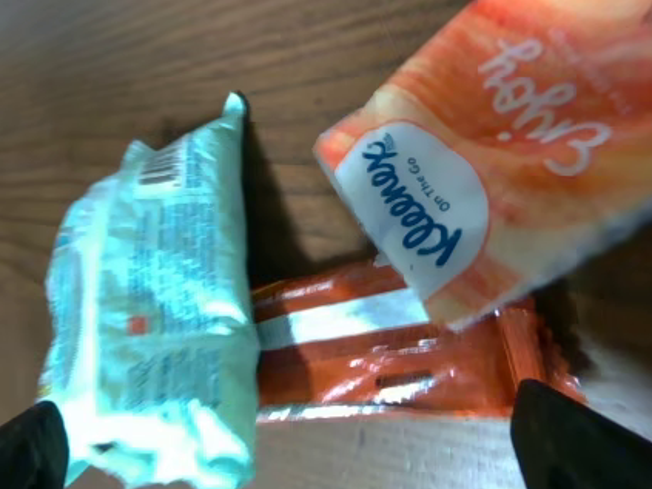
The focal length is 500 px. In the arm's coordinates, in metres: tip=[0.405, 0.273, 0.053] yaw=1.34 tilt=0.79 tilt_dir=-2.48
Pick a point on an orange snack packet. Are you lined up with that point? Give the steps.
Orange snack packet: at (358, 358)
Going straight down, the gripper lands at: (373, 397)
Gap right in the image ≈ -0.005 m
Gap up in the image ≈ 0.008 m
Image right, in the arm's axes = (cos(yaw), sin(yaw)) = (cos(1.34), sin(1.34)) = (0.229, 0.973)
Image up, in the arm's axes = (-sin(yaw), cos(yaw)) = (-0.973, 0.229)
Move = gap right × image right + gap up × image up = -0.005 × (0.229, 0.973) + 0.008 × (-0.973, 0.229) = (-0.009, -0.003) m
Target = tip + move = (0.405, 0.273) + (-0.009, -0.003) = (0.396, 0.270) m
Distance to move = √((-0.009)² + (-0.003)²) = 0.009 m
Lined up (within 0.02 m)? 0.009 < 0.02, so yes
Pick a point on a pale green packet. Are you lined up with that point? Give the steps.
Pale green packet: at (148, 378)
Going straight down, the gripper lands at: (373, 397)
Gap right in the image ≈ -0.051 m
Gap up in the image ≈ 0.002 m
Image right, in the arm's axes = (cos(yaw), sin(yaw)) = (cos(1.34), sin(1.34)) = (0.229, 0.973)
Image up, in the arm's axes = (-sin(yaw), cos(yaw)) = (-0.973, 0.229)
Move = gap right × image right + gap up × image up = -0.051 × (0.229, 0.973) + 0.002 × (-0.973, 0.229) = (-0.014, -0.049) m
Target = tip + move = (0.405, 0.273) + (-0.014, -0.049) = (0.391, 0.224) m
Distance to move = √((-0.014)² + (-0.049)²) = 0.051 m
Lined up (within 0.02 m)? 0.051 ≥ 0.02, so no
